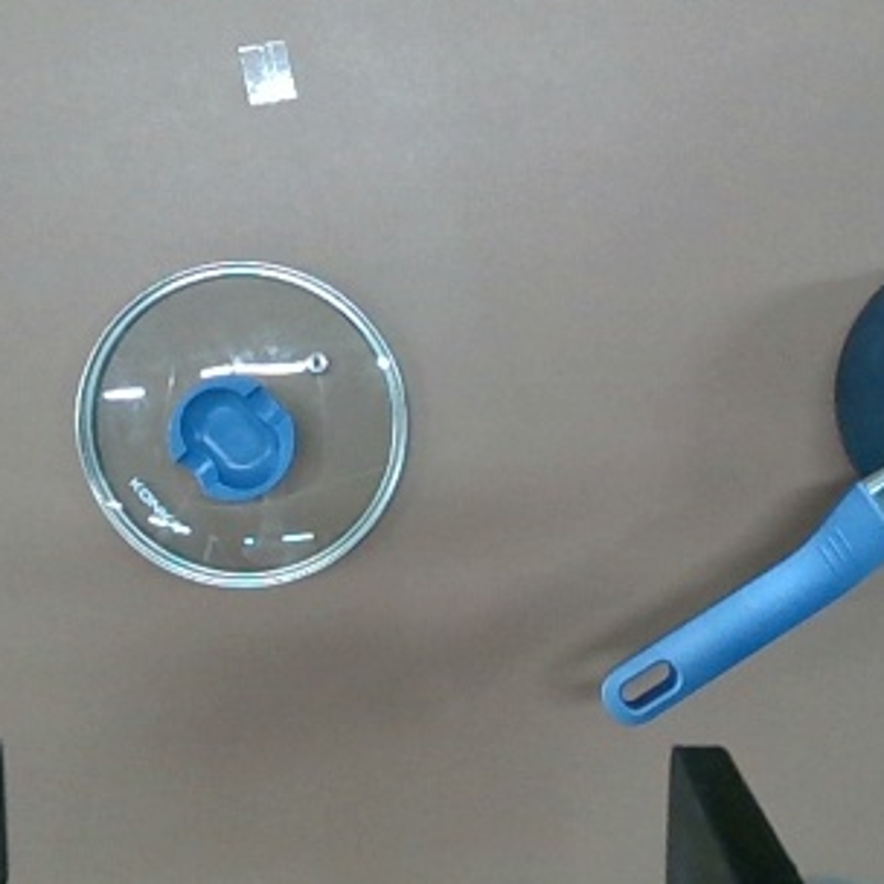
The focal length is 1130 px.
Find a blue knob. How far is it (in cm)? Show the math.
Pixel: (234, 431)
Edge pixels: (192, 393), (274, 483)
Size in the image = sqrt((274 - 192)^2 + (483 - 393)^2) = 122 px
Real size ≈ 5.8 cm
Distance from the camera = focal length * real size / size in the image = 1130 * 5.8 / 122 = 53.7 cm
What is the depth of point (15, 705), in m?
0.599
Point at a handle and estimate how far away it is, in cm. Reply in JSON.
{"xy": [873, 519], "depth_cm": 52.7}
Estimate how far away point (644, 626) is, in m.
0.608
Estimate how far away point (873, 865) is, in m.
0.623
